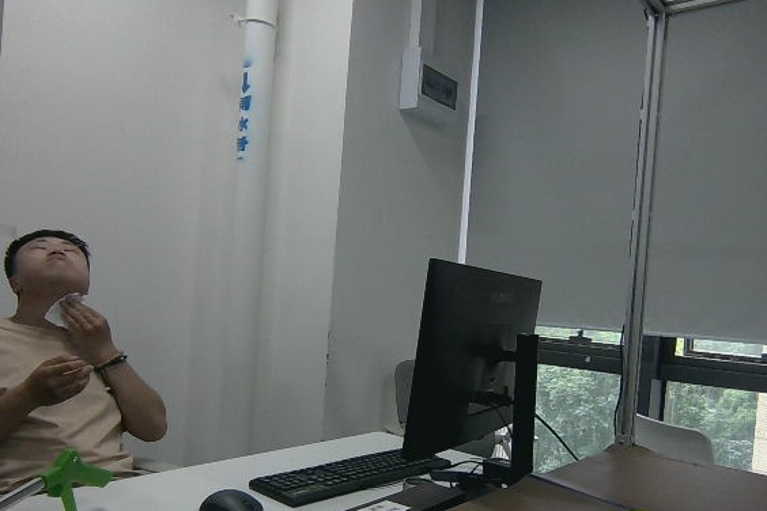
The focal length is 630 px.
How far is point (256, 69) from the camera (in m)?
2.397
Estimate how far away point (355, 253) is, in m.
2.410
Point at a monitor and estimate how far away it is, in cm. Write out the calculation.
Pixel: (469, 364)
Opposite edges: (469, 441), (490, 271)
Size in the image = √((490 − 469)² + (441 − 271)²) = 171 px
True size ≈ 31.0 cm
Distance = focal length × true size / size in the image = 630 × 31.0 / 171 = 114.2 cm
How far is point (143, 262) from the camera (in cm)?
242.6
